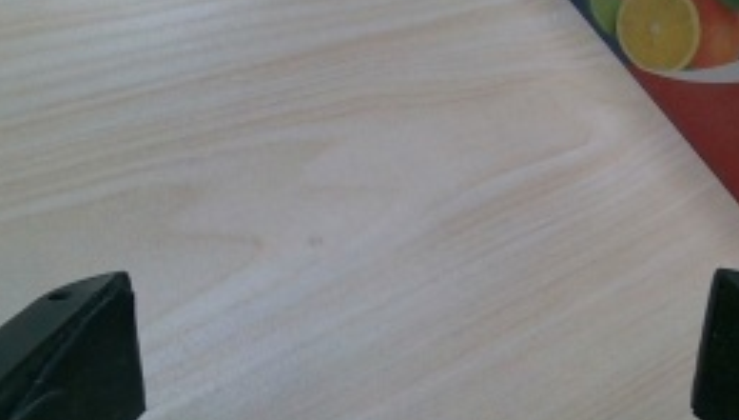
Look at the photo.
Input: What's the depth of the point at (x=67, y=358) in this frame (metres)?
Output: 0.072 m
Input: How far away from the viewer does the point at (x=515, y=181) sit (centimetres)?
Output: 18.5 cm
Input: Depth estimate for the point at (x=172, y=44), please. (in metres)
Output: 0.180 m
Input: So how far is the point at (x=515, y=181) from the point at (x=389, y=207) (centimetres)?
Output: 4.1 cm
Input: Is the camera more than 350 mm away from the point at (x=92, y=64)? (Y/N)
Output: N
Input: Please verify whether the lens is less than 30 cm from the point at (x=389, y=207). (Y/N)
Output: Y
